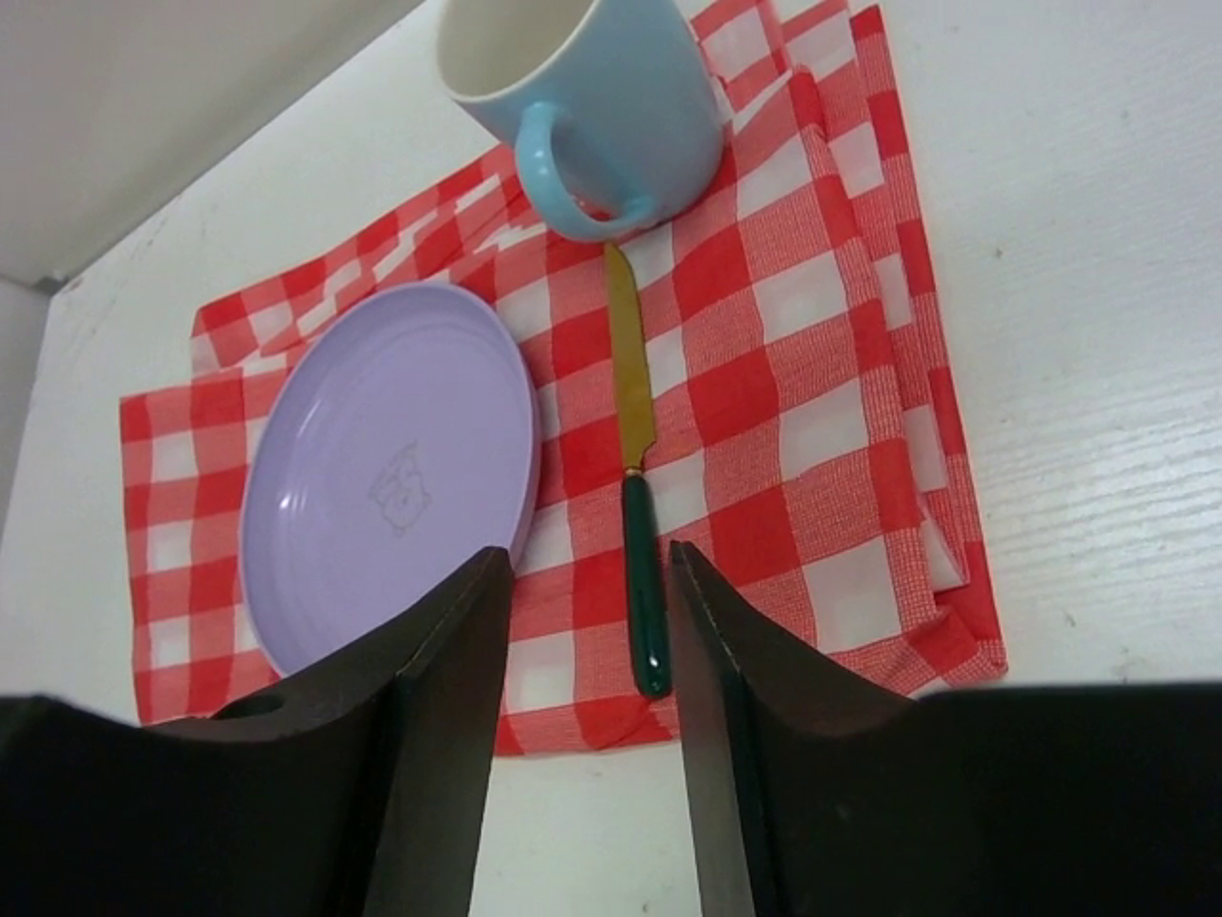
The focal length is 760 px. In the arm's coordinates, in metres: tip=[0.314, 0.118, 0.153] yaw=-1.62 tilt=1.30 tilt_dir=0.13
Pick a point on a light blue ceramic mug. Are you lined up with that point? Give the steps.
Light blue ceramic mug: at (596, 86)
Going straight down, the gripper lands at: (812, 634)
Error right in the image ≈ -0.019 m
Error up in the image ≈ 0.166 m
Image right, in the arm's axes = (cos(yaw), sin(yaw)) = (cos(-1.62), sin(-1.62)) = (-0.049, -0.999)
Image up, in the arm's axes = (-sin(yaw), cos(yaw)) = (0.999, -0.049)
Move = error right · image right + error up · image up = -0.019 · (-0.049, -0.999) + 0.166 · (0.999, -0.049) = (0.167, 0.011) m
Goal = tip + move = (0.314, 0.118) + (0.167, 0.011) = (0.481, 0.129) m
Distance to move = √(0.167² + 0.011²) = 0.167 m
Lined up (within 0.02 m)? 0.167 ≥ 0.02, so no
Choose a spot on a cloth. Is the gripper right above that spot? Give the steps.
Cloth: at (770, 306)
Going straight down, the gripper lands at: (812, 634)
Error right in the image ≈ 0.003 m
Error up in the image ≈ 0.114 m
Image right, in the arm's axes = (cos(yaw), sin(yaw)) = (cos(-1.62), sin(-1.62)) = (-0.049, -0.999)
Image up, in the arm's axes = (-sin(yaw), cos(yaw)) = (0.999, -0.049)
Move = error right · image right + error up · image up = 0.003 · (-0.049, -0.999) + 0.114 · (0.999, -0.049) = (0.114, -0.009) m
Goal = tip + move = (0.314, 0.118) + (0.114, -0.009) = (0.428, 0.109) m
Distance to move = √(0.114² + (-0.009)²) = 0.114 m
Lined up (within 0.02 m)? 0.114 ≥ 0.02, so no
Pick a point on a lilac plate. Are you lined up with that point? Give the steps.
Lilac plate: at (396, 459)
Going straight down, the gripper lands at: (812, 634)
Error right in the image ≈ -0.196 m
Error up in the image ≈ 0.101 m
Image right, in the arm's axes = (cos(yaw), sin(yaw)) = (cos(-1.62), sin(-1.62)) = (-0.049, -0.999)
Image up, in the arm's axes = (-sin(yaw), cos(yaw)) = (0.999, -0.049)
Move = error right · image right + error up · image up = -0.196 · (-0.049, -0.999) + 0.101 · (0.999, -0.049) = (0.111, 0.191) m
Goal = tip + move = (0.314, 0.118) + (0.111, 0.191) = (0.425, 0.309) m
Distance to move = √(0.111² + 0.191²) = 0.221 m
Lined up (within 0.02 m)? 0.221 ≥ 0.02, so no
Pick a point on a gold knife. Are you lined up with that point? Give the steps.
Gold knife: at (634, 400)
Going straight down, the gripper lands at: (812, 634)
Error right in the image ≈ -0.057 m
Error up in the image ≈ 0.094 m
Image right, in the arm's axes = (cos(yaw), sin(yaw)) = (cos(-1.62), sin(-1.62)) = (-0.049, -0.999)
Image up, in the arm's axes = (-sin(yaw), cos(yaw)) = (0.999, -0.049)
Move = error right · image right + error up · image up = -0.057 · (-0.049, -0.999) + 0.094 · (0.999, -0.049) = (0.097, 0.052) m
Goal = tip + move = (0.314, 0.118) + (0.097, 0.052) = (0.411, 0.170) m
Distance to move = √(0.097² + 0.052²) = 0.110 m
Lined up (within 0.02 m)? 0.110 ≥ 0.02, so no
